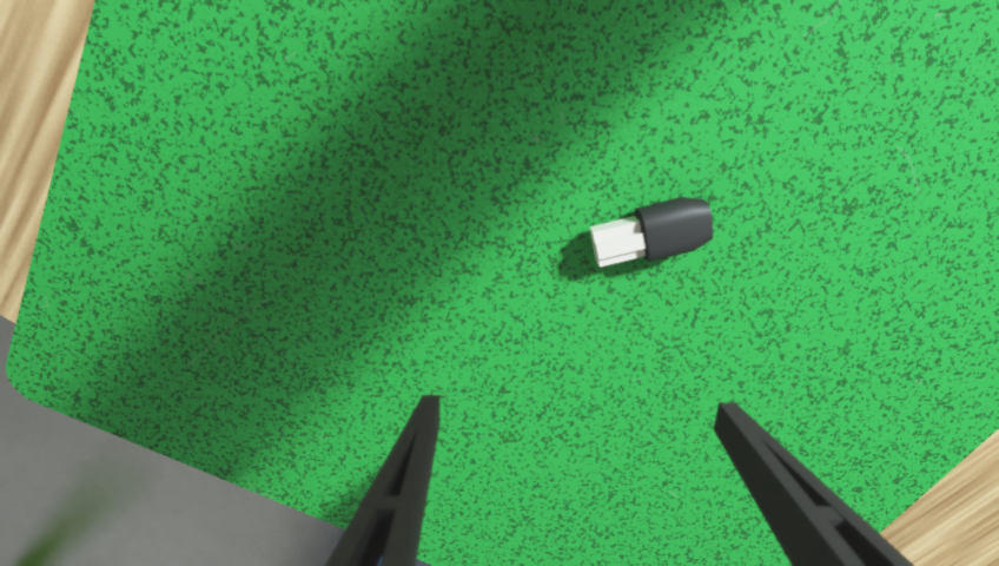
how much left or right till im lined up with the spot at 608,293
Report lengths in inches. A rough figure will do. Something like 1 in to the right.
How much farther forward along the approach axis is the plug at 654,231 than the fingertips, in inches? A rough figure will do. Something like 3 in.
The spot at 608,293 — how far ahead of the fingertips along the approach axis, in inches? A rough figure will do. Looks like 3 in.
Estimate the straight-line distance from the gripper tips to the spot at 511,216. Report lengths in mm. Roughly 86 mm.
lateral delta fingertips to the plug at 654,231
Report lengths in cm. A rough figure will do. 3 cm to the right to line up with the plug at 654,231.
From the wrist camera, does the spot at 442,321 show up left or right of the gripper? From what I can see, left.
